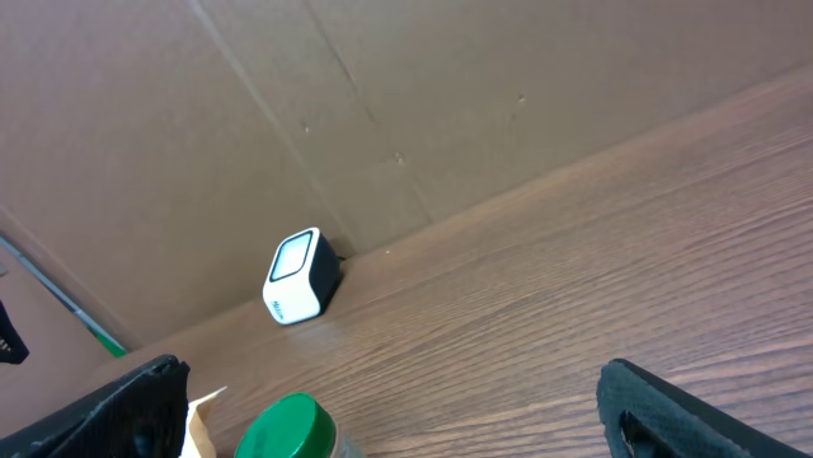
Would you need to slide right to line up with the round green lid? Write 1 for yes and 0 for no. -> 0
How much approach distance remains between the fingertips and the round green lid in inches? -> 4.6 inches
